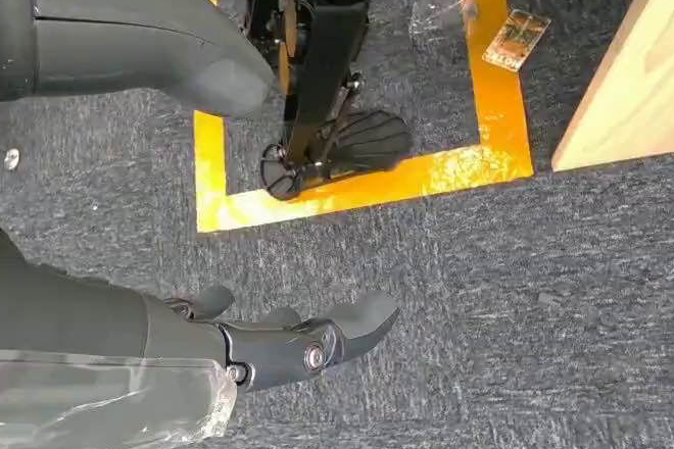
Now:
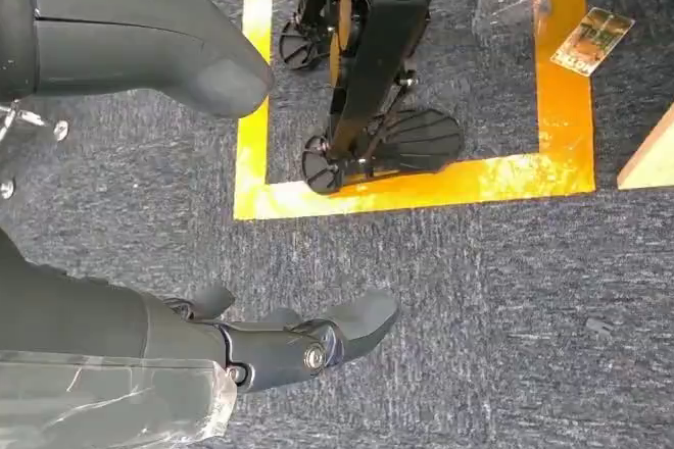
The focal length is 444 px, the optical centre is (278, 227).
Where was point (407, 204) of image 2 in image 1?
[365, 202]
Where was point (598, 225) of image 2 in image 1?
[540, 206]
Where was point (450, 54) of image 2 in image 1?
[392, 58]
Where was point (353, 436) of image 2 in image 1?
[334, 433]
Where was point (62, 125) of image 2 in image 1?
[13, 153]
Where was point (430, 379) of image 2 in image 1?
[402, 367]
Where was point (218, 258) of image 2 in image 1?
[185, 273]
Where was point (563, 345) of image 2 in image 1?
[520, 320]
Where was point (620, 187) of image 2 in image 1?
[555, 169]
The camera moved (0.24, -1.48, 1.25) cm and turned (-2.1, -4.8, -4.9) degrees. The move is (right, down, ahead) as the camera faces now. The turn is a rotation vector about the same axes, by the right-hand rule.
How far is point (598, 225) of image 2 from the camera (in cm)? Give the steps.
In image 1: (540, 206)
Lens distortion: small
With the camera's turn undone = (540, 206) rotated by (2.1, 4.8, 4.9) degrees = (595, 213)
Disparity in y = 213 - 225 = -12 px
Pixels from centre = 213 - 227 = -14 px
Depth = (focal length × move down - pixels from centre × move ahead) / disparity = (444 × (-1.48) - (-14) × 1.25) / (-12) = (-657.12 - (-17.5)) / (-12) = -639.62 / (-12) = 53.3 cm
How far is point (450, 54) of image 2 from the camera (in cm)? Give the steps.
In image 1: (392, 58)
Lens distortion: small
With the camera's turn undone = (392, 58) rotated by (2.1, 4.8, 4.9) degrees = (450, 47)
Disparity in y = 47 - 54 = -7 px, too small to triangulate
Depth ≈ 66.5 cm
